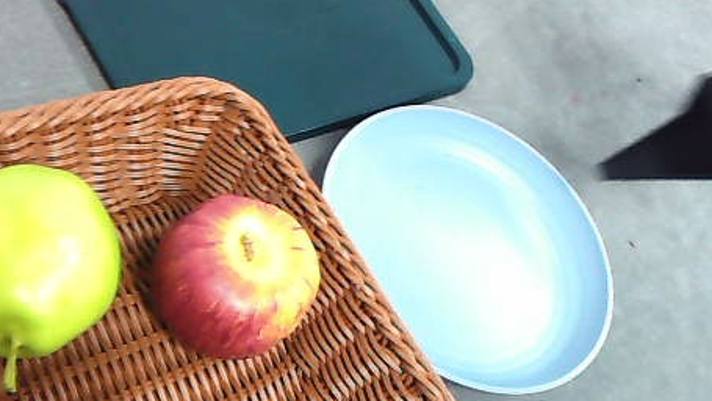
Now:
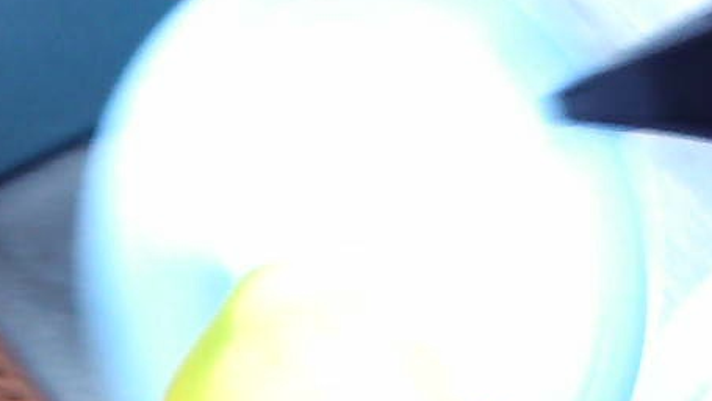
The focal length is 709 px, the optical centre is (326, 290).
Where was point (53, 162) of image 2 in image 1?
[334, 131]
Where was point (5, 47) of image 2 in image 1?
[306, 50]
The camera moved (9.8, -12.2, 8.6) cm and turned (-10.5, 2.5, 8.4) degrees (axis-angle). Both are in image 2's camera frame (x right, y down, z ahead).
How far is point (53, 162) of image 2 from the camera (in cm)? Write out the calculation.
In image 1: (334, 131)
Lens distortion: small
Corrected for the turn = (334, 131) rotated by (10.5, -2.5, -8.4) degrees = (268, -10)
Shift in x = 268 - 53 = 215 px
Pixels from centre = 268 - 326 = -58 px
Depth = (focal length * move right - pixels from centre * move ahead) / shift = (709 * 9.8 - (-58) * 8.6) / 215 = (6948.2 - (-498.8)) / 215 = 7447 / 215 = 34.6 cm
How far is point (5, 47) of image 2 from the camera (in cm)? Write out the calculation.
In image 1: (306, 50)
Lens distortion: small
Corrected for the turn = (306, 50) rotated by (10.5, -2.5, -8.4) degrees = (224, -98)
Shift in x = 224 - 5 = 219 px
Pixels from centre = 224 - 326 = -102 px
Depth = (focal length * move right - pixels from centre * move ahead) / shift = (709 * 9.8 - (-102) * 8.6) / 219 = (6948.2 - (-877.2)) / 219 = 7825.4 / 219 = 35.7 cm
